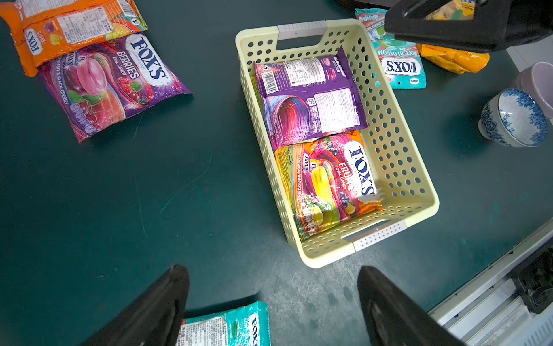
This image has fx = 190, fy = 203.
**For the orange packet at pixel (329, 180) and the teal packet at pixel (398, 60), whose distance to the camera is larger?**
The teal packet.

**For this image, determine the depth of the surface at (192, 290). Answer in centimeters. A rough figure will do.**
26 cm.

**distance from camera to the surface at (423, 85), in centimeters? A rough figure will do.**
40 cm.

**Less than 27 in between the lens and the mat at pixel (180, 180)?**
Yes.

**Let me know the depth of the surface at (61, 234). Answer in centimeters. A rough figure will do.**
24 cm.

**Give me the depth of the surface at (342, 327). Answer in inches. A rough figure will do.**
11 in.

